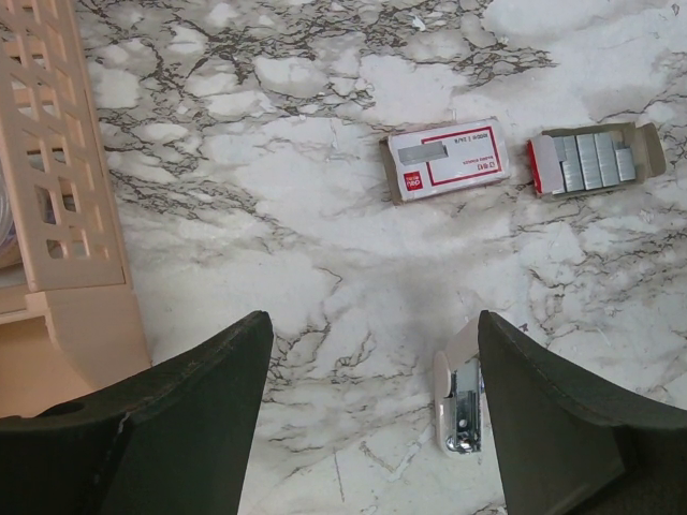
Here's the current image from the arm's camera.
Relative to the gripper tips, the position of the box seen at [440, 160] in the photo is higher.
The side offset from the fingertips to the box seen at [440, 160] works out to 0.033 meters to the right.
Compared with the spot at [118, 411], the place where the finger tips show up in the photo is higher.
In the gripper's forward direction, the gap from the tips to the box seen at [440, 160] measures 0.131 meters.
